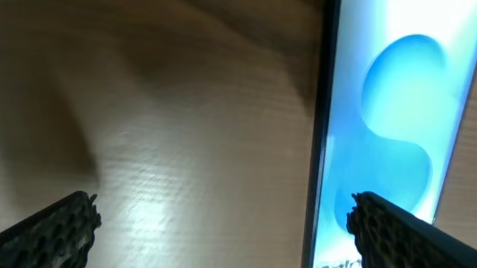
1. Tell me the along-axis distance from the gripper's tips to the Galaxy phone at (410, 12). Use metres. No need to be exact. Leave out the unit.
0.04
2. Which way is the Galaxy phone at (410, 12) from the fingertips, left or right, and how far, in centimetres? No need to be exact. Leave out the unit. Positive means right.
7
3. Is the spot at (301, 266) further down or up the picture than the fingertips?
down
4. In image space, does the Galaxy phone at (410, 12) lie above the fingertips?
yes
